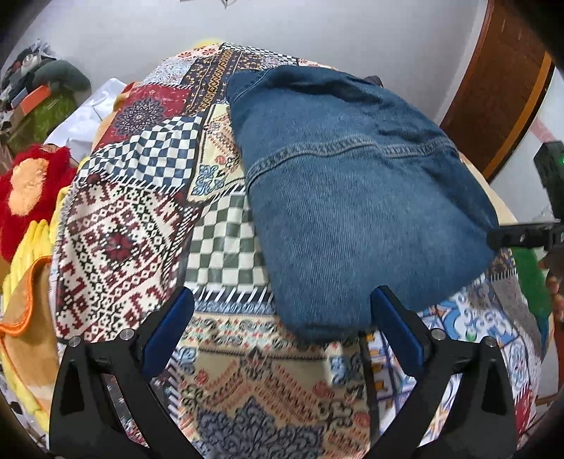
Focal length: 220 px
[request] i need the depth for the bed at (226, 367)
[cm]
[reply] 15.0 cm or so.
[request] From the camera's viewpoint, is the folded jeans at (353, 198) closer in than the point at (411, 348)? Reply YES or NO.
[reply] NO.
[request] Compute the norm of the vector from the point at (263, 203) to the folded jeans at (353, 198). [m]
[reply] Looks like 0.064 m.
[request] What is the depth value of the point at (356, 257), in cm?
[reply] 12.6 cm.
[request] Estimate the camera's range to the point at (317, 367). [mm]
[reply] Roughly 139 mm from the viewpoint.
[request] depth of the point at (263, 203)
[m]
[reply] The depth is 0.159 m.
